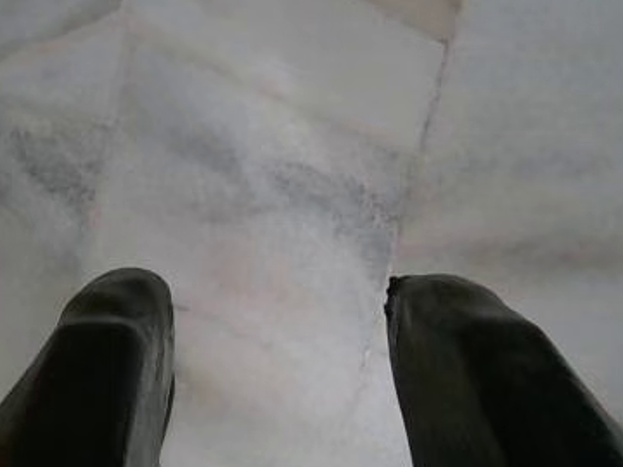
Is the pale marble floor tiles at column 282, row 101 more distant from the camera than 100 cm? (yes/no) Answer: no
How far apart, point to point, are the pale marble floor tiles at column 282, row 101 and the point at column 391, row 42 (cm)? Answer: The segment joining the pale marble floor tiles at column 282, row 101 and the point at column 391, row 42 has a length of 11.7 cm.
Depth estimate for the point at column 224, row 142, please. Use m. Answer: The camera is separated from the point at column 224, row 142 by 0.644 m.
